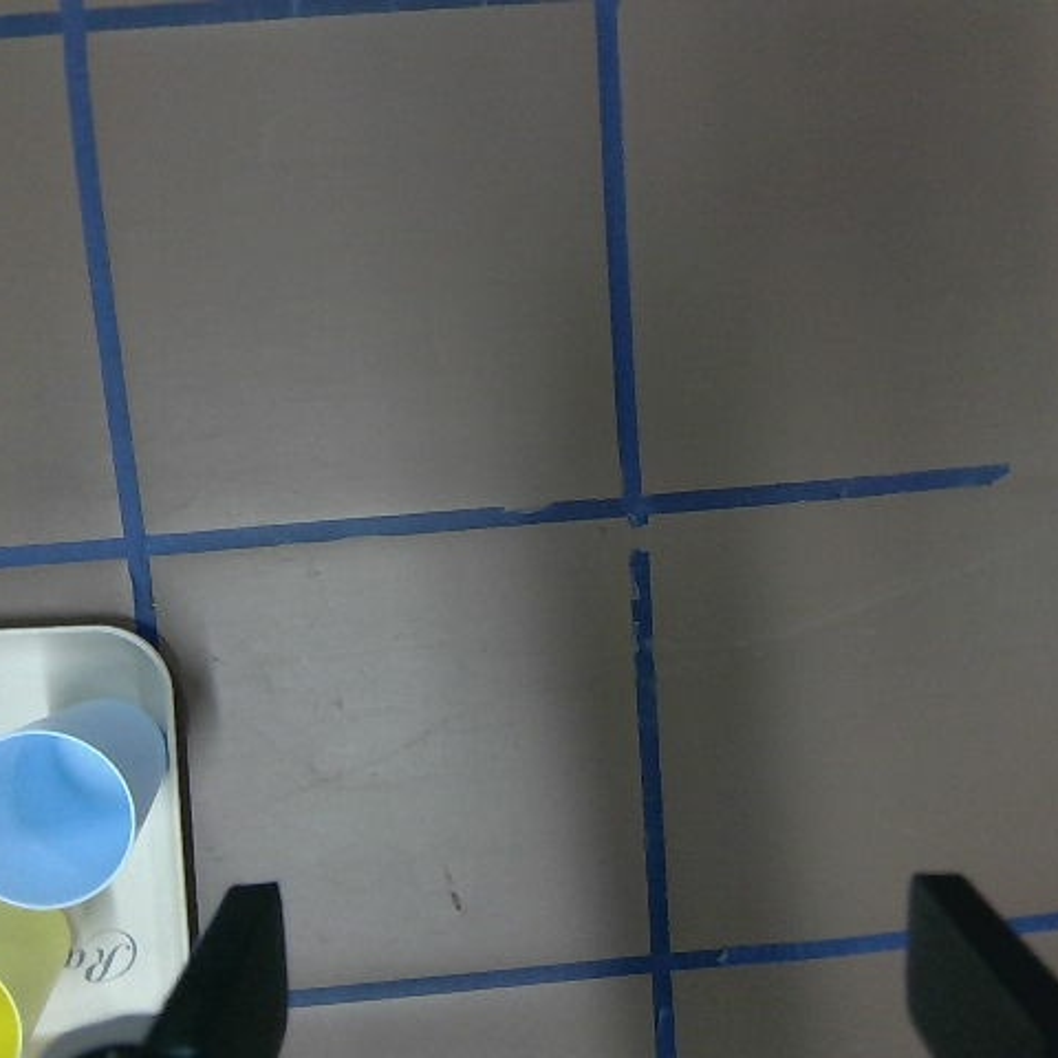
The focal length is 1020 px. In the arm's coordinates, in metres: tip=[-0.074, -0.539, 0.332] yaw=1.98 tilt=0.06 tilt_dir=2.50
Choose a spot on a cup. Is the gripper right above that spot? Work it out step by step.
Cup: pixel (51, 799)
Where the gripper would land: (507, 592)
Offset right in the picture ≈ -0.216 m
Offset up in the picture ≈ -0.089 m
Picture right, in the arm's axes = (cos(yaw), sin(yaw)) = (cos(1.98), sin(1.98)) = (-0.398, 0.917)
Picture up, in the arm's axes = (-sin(yaw), cos(yaw)) = (-0.917, -0.398)
Move = offset right × picture right + offset up × picture up = -0.216 × (-0.398, 0.917) + (-0.089) × (-0.917, -0.398) = (0.168, -0.163) m
New position = tip + move = (-0.074, -0.539) + (0.168, -0.163) = (0.094, -0.702) m
Distance to move = √(0.168² + (-0.163)²) = 0.234 m
Lined up (within 0.02 m)? 0.234 ≥ 0.02, so no
